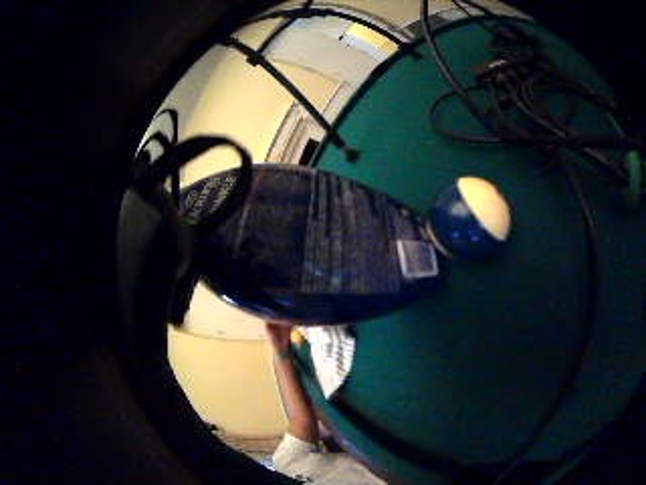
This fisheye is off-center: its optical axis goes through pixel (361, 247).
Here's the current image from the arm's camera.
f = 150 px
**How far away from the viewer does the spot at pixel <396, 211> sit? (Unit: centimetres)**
12.3 centimetres.

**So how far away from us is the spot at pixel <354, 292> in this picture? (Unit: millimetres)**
78 millimetres.

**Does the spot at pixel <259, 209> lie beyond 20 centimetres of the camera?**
No.

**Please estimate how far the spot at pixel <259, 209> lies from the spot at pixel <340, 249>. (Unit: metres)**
0.047 metres.

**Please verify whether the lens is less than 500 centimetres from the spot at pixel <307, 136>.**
Yes.

